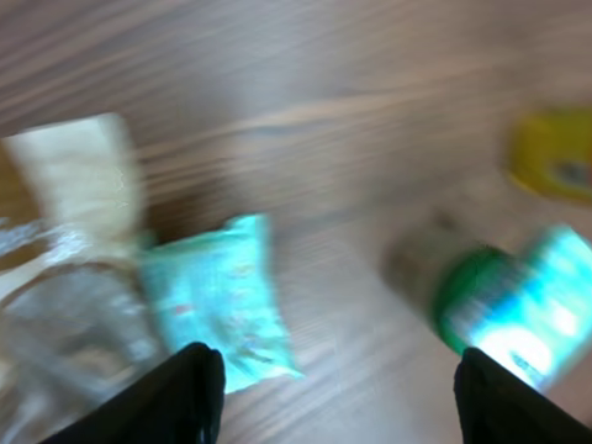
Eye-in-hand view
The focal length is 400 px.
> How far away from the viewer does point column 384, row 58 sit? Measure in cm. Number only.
25.3
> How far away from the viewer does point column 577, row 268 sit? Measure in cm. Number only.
18.3
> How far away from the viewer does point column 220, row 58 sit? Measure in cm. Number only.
23.7
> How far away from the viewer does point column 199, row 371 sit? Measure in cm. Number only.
8.8
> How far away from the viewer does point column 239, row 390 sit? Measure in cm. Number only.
28.5
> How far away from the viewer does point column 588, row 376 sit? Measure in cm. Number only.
34.8
